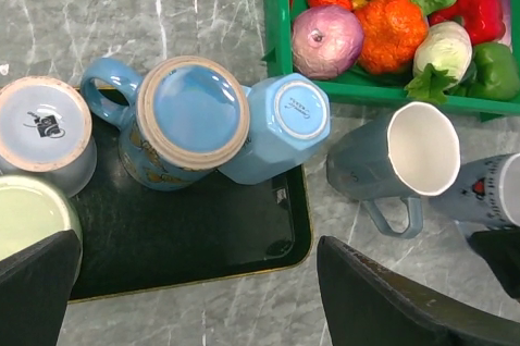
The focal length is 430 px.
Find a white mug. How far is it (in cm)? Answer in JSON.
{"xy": [36, 119], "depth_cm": 28.9}
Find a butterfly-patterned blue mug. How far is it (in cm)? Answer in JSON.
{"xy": [184, 121], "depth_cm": 29.4}
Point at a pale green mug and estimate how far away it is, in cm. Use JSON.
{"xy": [4, 213], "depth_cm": 26.9}
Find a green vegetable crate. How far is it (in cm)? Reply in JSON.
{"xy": [356, 86], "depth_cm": 41.7}
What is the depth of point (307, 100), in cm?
33.6
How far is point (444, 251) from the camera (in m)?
0.505
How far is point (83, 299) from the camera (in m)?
0.348
